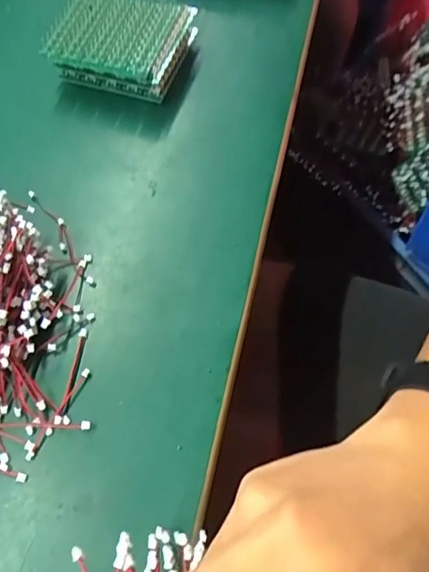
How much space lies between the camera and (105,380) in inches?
11.04

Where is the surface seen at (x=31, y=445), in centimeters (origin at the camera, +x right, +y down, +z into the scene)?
(-10.3, 8.9, 26.3)

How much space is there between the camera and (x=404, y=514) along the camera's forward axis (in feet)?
0.572

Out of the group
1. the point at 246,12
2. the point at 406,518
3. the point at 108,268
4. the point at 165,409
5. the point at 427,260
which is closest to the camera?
the point at 406,518

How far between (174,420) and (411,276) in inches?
23.66

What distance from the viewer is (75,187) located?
13.74 inches

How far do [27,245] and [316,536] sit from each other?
216mm

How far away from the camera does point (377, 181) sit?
80.3 cm

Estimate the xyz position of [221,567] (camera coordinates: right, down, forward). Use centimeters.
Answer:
(0.2, 9.5, 16.2)

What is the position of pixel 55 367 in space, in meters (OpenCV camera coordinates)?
(-0.096, 0.049, 0.284)

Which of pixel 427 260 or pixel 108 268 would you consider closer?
pixel 108 268

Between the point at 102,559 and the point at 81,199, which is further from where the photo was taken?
the point at 81,199

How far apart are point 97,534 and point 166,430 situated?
0.063m

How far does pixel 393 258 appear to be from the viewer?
30.81 inches

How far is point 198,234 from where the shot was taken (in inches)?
12.89

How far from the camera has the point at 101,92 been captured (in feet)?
1.239

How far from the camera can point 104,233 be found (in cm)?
32.5

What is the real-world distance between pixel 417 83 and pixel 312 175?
7.60 inches

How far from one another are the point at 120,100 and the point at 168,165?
75mm

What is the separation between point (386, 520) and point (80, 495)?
160 millimetres

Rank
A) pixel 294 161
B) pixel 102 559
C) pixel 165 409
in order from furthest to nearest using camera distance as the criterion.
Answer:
pixel 294 161 > pixel 165 409 > pixel 102 559

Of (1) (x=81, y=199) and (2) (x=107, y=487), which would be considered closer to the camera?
(2) (x=107, y=487)

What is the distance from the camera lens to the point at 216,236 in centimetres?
32.8
